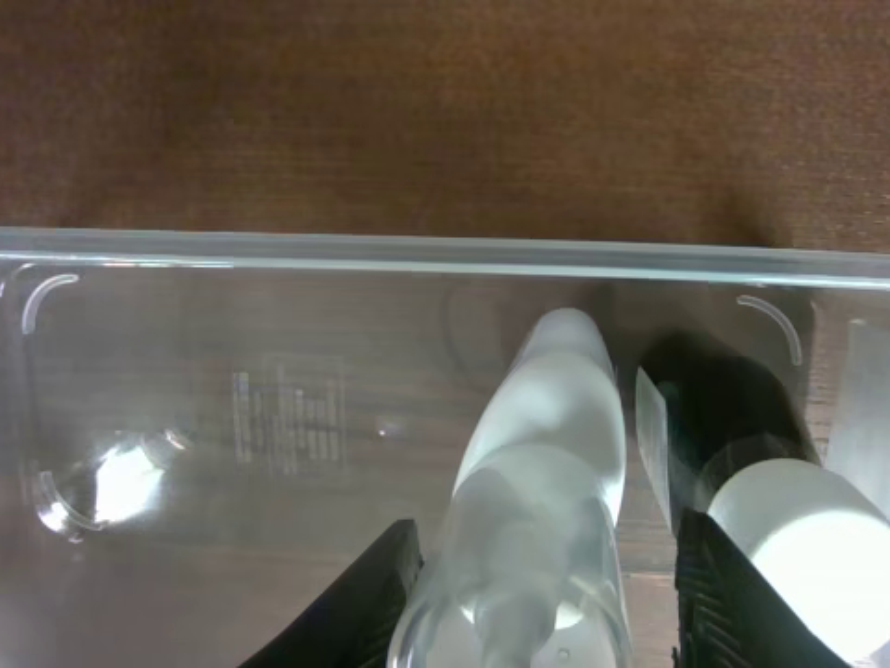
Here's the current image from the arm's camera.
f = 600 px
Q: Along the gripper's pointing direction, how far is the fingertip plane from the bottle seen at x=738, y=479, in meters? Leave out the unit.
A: 0.021
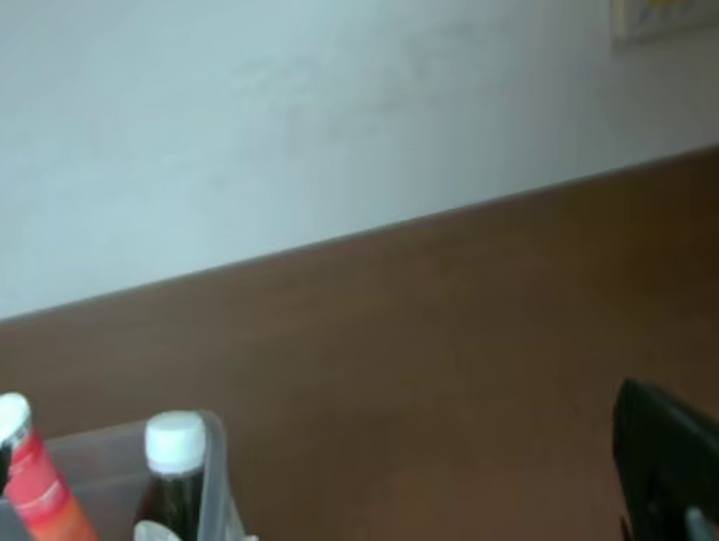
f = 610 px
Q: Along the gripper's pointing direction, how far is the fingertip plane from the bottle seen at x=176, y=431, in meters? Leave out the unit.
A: 0.155
